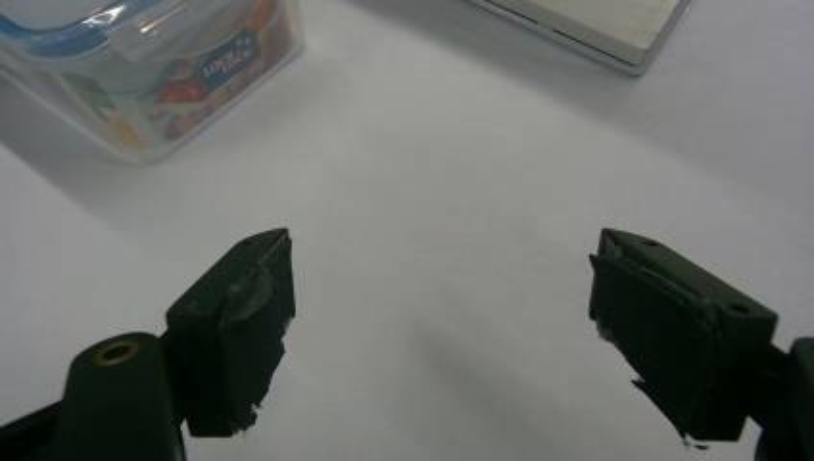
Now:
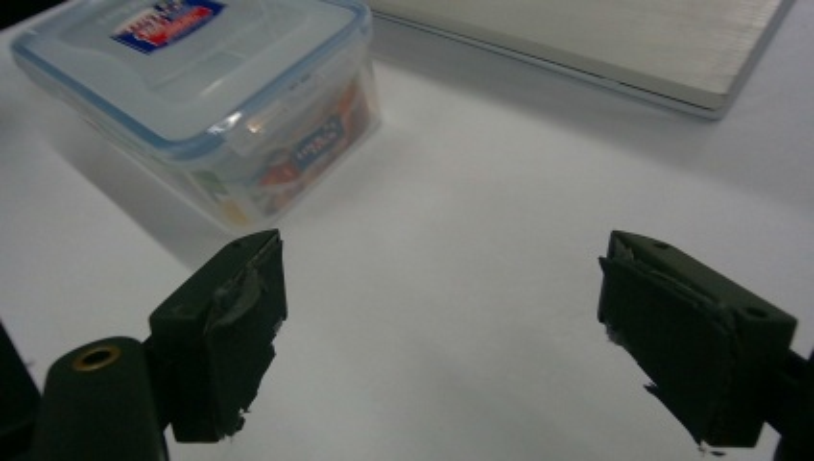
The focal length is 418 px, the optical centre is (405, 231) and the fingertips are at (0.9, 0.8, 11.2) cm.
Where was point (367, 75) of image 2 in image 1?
out of view
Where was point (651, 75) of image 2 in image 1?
[583, 25]
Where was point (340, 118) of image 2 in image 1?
[256, 34]
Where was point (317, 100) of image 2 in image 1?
[227, 6]
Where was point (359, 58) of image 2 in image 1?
out of view
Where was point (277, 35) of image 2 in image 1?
out of view
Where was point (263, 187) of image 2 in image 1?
[162, 105]
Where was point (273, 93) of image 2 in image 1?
out of view
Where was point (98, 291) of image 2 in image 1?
out of view
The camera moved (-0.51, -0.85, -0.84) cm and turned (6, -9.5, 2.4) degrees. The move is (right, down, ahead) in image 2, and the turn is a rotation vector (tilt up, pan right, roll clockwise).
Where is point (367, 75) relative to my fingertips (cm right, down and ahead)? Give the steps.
In image 1: out of view, so can't triangulate
Depth ≈ 21.4 cm
Right of the camera = (x - centre x) * depth / focal length = (367 - 405) * 21.4 / 418 = -1.9 cm
Down from the camera = (y - centre y) * depth / focal length = (75 - 231) * 21.4 / 418 = -8.0 cm
Offset = (right, down, depth) - fingertips = (-1.9, -8.0, 21.4) - (0.9, 0.8, 11.2) = (-2.8, -8.8, 10.2) cm
Between the fingers? no
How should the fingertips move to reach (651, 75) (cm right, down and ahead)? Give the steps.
In image 1: (583, 25)
Lens distortion: small
Corrected for the turn = (583, 25) rotated by (-6, 9.5, -2.4) degrees = (652, 53)
Disparity in y = 53 - 75 = -22 px
Pixels from centre = 53 - 231 = -178 px
Depth = (focal length * move down - pixels from centre * move ahead) / disparity = (418 * (-0.85) - (-178) * (-0.84)) / (-22) = (-355.3 - 149.52) / (-22) = -504.82 / (-22) = 22.9 cm
Right of the camera ≈ 13.6 cm
Down from the camera ≈ -8.7 cm
Offset = (right, down, depth) - fingertips = (13.6, -8.7, 22.9) - (0.9, 0.8, 11.2) = (12.7, -9.5, 11.7) cm
Between the fingers? no
